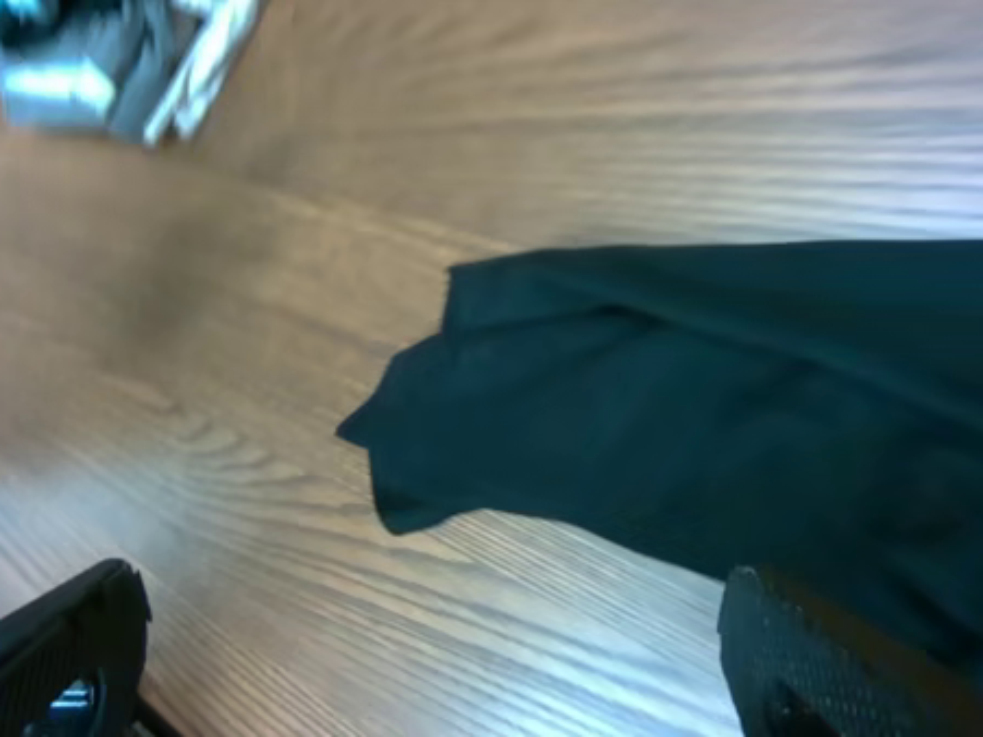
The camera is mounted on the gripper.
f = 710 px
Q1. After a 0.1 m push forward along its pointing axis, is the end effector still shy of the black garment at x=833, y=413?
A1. yes

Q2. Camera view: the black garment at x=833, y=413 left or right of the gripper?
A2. Right!

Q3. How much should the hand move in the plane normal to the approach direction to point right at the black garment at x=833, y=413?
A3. 0.160 m right and 0.072 m down

